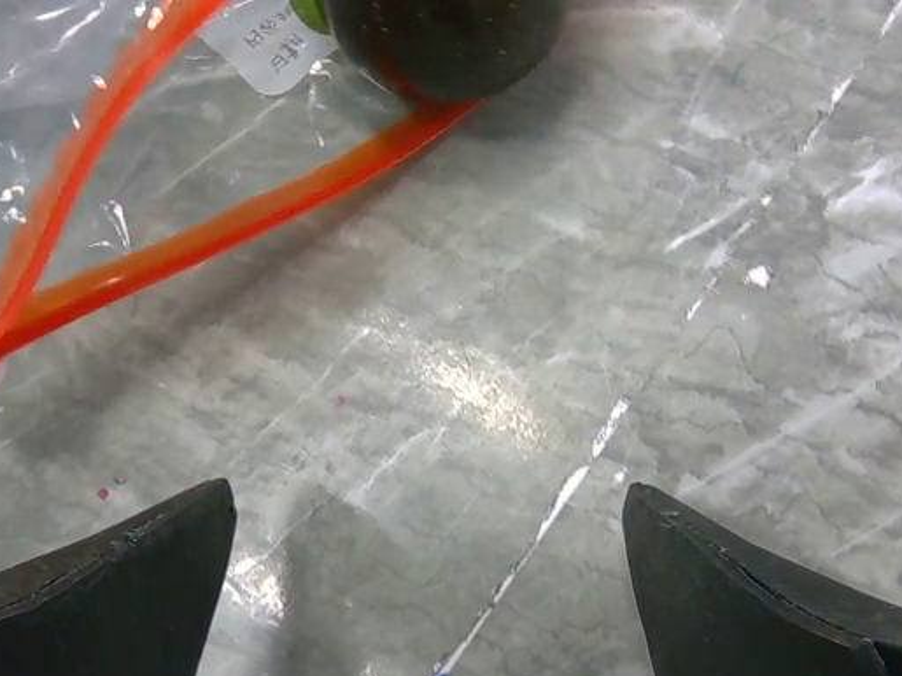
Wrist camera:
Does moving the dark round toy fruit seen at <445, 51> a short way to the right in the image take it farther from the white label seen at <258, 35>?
yes

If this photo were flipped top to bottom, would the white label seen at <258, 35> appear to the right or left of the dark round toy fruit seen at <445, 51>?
left

